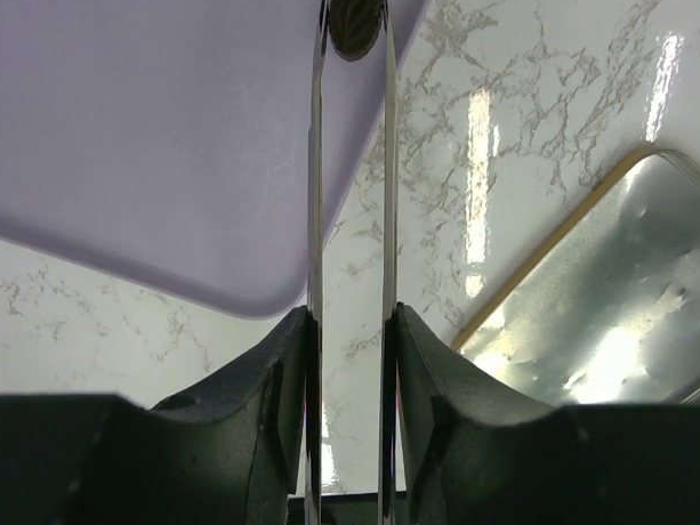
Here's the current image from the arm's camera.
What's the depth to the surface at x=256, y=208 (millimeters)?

I'd estimate 253 mm.

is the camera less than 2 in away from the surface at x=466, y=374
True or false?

False

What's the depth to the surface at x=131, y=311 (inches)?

The depth is 11.3 in.

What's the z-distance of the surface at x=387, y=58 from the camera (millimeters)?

I'd say 215 mm.

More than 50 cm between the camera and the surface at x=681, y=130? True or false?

False

